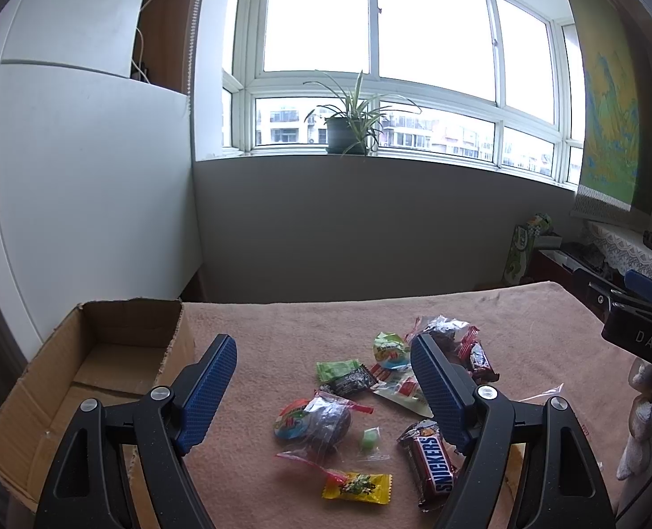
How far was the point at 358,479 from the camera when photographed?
15.4cm

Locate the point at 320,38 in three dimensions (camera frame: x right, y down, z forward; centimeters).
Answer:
(-2.9, -127.3, 115.3)

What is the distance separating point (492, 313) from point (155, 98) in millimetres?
773

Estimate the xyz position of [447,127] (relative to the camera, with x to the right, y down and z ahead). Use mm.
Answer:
(758, -851, 1433)

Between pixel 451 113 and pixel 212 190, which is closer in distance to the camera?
pixel 212 190

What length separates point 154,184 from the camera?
500mm

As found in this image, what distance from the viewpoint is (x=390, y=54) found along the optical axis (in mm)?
1218

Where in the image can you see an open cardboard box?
(84, 382)

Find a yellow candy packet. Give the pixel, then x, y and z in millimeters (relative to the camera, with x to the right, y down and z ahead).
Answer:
(357, 486), at (23, 159, 147)

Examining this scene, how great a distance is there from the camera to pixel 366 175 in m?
0.754

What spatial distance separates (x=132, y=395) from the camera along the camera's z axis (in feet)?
0.673

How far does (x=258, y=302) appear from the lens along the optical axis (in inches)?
35.15

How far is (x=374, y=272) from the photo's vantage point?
884 millimetres

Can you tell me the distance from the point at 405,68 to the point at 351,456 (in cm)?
175.7

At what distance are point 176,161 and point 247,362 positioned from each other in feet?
1.894

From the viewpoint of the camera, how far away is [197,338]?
305mm

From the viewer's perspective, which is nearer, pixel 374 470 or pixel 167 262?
pixel 374 470

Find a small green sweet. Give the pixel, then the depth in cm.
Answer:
[368,437], 18.8 cm

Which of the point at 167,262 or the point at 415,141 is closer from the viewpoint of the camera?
the point at 167,262

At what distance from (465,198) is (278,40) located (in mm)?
1308
